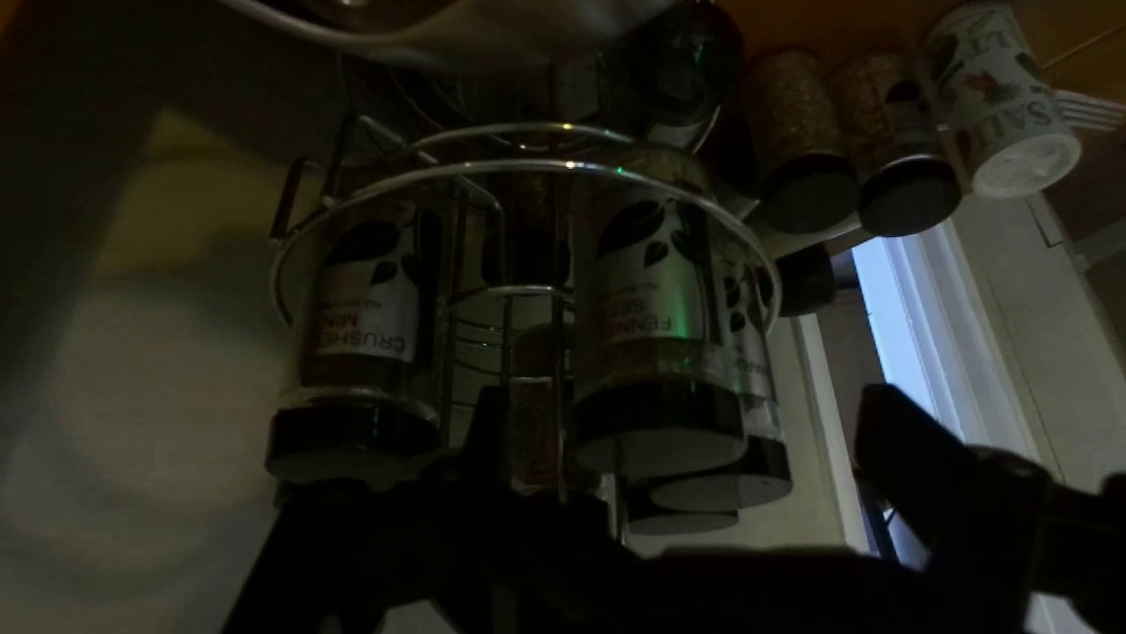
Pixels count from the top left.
* **breadth of the jar at pixel (x=658, y=421):** 4cm
* **distance camera to the jar at pixel (x=658, y=421):** 15cm
* **the jar at pixel (x=658, y=421) tip-to-tip length:** 8cm
